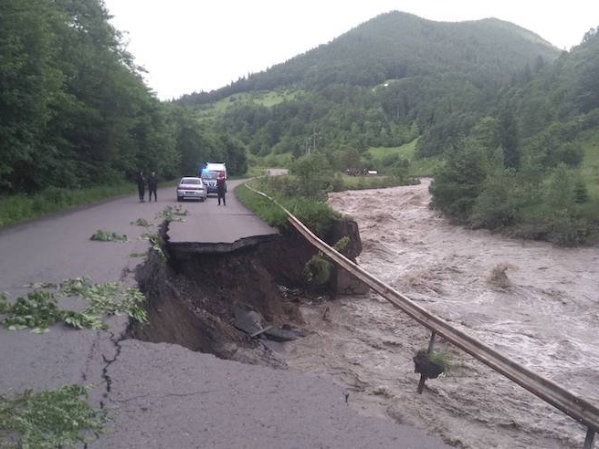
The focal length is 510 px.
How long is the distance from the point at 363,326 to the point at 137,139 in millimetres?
34213

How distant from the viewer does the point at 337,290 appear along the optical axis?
43.3ft

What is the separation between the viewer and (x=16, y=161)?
20110mm

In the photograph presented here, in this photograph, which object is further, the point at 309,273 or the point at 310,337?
the point at 309,273

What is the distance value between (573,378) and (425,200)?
36585 mm

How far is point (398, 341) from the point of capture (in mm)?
10444

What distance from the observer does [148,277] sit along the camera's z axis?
8501 mm

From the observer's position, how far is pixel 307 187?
24.7 m

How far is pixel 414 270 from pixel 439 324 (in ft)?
41.5

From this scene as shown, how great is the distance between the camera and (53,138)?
2503cm

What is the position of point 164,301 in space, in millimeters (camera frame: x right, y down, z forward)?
(-2095, 1201, 7984)

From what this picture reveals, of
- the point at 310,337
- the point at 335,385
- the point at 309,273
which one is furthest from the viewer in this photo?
the point at 309,273

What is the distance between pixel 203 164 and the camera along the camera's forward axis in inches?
2432

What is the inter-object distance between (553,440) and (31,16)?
18455mm

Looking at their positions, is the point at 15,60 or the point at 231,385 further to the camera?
the point at 15,60

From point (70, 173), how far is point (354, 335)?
20.6 m

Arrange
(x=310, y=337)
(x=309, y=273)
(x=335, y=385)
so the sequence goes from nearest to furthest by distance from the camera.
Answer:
(x=335, y=385) → (x=310, y=337) → (x=309, y=273)

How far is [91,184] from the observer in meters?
31.0

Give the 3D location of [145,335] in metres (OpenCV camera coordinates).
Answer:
(-1.83, 1.32, 6.11)

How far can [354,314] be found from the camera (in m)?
12.1

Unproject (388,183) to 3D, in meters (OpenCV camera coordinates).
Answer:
(11.32, -5.16, 64.80)

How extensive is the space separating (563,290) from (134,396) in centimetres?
1669

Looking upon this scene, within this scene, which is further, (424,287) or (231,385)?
(424,287)
